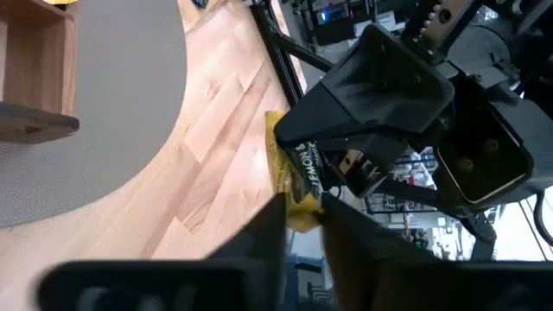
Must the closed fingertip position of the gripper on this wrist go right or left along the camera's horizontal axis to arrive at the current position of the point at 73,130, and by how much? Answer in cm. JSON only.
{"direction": "left", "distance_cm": 13.8}

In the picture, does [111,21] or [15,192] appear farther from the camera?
[111,21]

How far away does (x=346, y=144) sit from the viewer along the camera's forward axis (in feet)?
0.500

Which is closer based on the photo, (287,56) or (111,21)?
(111,21)

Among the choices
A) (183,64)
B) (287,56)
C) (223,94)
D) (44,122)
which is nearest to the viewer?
(44,122)

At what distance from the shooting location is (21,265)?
19.1 cm

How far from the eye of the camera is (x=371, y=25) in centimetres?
14.5

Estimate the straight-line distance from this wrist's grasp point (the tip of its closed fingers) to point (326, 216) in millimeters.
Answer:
19

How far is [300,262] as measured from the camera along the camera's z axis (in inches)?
47.18

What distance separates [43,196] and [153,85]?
15.6 cm

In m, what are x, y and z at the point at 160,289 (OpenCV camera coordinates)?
(-0.015, 0.017, 0.035)

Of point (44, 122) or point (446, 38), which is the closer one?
point (446, 38)

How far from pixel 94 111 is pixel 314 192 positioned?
23.3cm

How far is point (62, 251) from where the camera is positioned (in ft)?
0.701

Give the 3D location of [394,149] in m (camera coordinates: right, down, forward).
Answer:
(0.068, -0.005, 0.163)

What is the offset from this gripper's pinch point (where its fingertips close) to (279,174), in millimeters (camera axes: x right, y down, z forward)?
(-10, -12, 11)

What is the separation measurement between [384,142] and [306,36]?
13.040 feet

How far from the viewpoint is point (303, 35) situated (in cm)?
371.3

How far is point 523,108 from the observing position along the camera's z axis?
0.151m

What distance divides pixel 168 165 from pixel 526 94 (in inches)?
12.69

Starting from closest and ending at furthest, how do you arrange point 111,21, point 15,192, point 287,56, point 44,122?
point 44,122
point 15,192
point 111,21
point 287,56

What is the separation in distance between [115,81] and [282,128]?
0.714 feet

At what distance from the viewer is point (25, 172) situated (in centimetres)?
19.6

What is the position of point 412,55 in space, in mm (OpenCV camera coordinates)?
(64, -49, 134)

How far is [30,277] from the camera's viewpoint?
19.4cm

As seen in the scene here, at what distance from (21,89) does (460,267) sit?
0.258 metres

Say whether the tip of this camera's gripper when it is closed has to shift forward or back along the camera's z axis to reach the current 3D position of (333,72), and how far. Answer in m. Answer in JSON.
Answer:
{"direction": "forward", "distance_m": 0.036}
